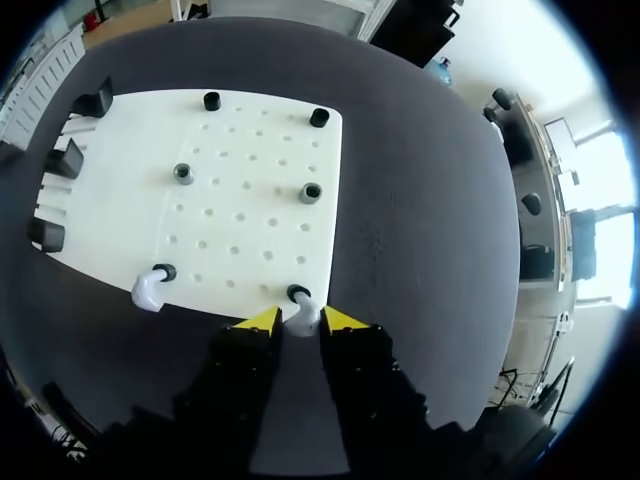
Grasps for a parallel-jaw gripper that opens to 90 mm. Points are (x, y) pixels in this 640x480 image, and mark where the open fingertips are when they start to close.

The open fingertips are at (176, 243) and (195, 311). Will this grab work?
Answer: No

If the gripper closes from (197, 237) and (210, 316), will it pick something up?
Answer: No

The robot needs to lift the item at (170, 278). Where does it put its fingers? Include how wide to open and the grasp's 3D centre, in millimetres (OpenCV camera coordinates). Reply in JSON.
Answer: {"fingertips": [[167, 335], [168, 230]], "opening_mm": 63, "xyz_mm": [-81, 29, 98]}

